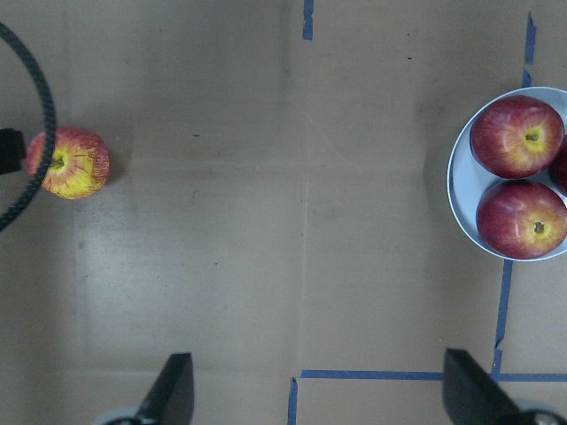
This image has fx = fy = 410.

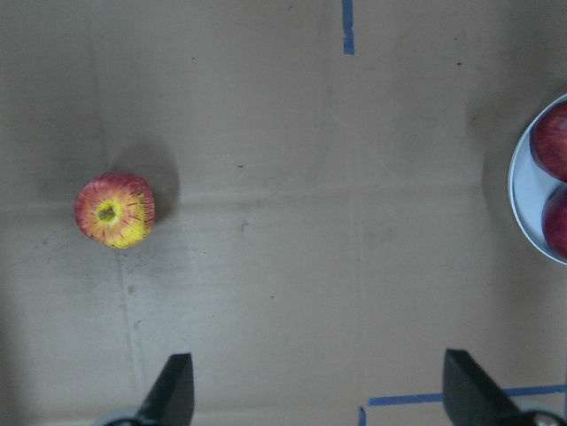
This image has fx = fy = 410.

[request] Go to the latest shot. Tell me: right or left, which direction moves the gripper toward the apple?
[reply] Left
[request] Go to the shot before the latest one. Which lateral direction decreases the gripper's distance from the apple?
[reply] Right
